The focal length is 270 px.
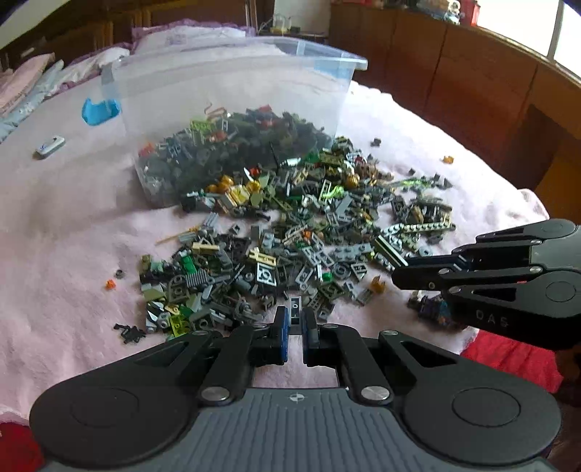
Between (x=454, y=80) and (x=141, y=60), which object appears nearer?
(x=141, y=60)

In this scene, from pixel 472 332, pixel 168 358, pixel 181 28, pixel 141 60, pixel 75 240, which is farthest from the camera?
pixel 181 28

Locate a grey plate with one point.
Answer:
(295, 304)

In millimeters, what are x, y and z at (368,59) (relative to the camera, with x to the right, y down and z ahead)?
(462, -1236, 1409)

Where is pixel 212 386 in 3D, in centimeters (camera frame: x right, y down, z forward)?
(-2.2, 3.6, 6.2)

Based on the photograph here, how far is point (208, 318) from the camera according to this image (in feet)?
0.584

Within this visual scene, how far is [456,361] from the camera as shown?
0.067 meters

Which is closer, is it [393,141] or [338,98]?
[338,98]

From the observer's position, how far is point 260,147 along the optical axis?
27.1cm

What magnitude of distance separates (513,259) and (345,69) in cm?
24.8

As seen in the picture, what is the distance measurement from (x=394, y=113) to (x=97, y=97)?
2.763ft

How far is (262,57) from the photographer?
0.620 ft

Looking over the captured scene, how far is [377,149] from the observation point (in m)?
0.370

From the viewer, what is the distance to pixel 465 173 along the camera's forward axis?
358mm

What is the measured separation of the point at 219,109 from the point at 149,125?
6.4cm

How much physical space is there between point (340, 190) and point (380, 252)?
0.292 ft

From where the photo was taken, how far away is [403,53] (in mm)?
1155

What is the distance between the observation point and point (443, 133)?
0.479 m
